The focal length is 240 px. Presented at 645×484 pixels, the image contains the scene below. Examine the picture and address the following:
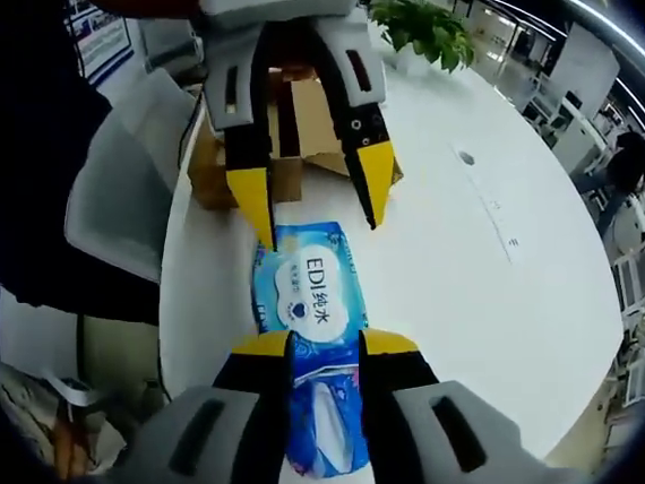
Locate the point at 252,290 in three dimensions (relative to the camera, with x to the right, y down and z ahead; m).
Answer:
(-0.081, 0.057, 0.267)

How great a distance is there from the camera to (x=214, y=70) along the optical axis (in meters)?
0.09

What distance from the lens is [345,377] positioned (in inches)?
8.28

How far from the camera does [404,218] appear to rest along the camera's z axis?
0.36 m

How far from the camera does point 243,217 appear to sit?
343mm

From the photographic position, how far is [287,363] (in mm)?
85

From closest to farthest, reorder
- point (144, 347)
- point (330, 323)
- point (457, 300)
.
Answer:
point (330, 323)
point (457, 300)
point (144, 347)

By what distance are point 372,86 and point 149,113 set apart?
48.4 centimetres

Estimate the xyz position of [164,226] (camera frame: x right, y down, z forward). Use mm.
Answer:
(-263, -21, 334)

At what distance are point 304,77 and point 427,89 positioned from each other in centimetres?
66.2

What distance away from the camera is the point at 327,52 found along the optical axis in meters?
0.10

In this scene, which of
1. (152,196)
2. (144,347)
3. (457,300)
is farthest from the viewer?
(144,347)

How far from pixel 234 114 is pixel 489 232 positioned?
1.415 feet

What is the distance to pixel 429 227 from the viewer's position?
0.35 m

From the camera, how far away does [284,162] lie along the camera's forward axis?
0.28 m

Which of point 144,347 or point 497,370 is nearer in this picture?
point 497,370

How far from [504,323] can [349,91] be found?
1.264ft

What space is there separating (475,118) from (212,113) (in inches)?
29.67

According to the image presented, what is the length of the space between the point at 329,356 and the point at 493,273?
0.30m

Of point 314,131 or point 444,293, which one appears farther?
point 314,131

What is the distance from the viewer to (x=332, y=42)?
0.09 meters

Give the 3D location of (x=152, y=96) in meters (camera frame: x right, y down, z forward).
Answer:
(-0.366, -0.301, 0.338)
